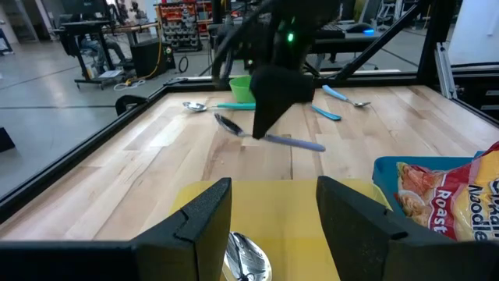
- Distance from the jaw tips to the teal bin located at column 387, row 168 along the approach axis?
A) 9.1 cm
B) 21.8 cm
C) 14.1 cm
- C
- In this picture, the teal bin located at column 387, row 168 is left of the gripper or right?
A) left
B) right
- B
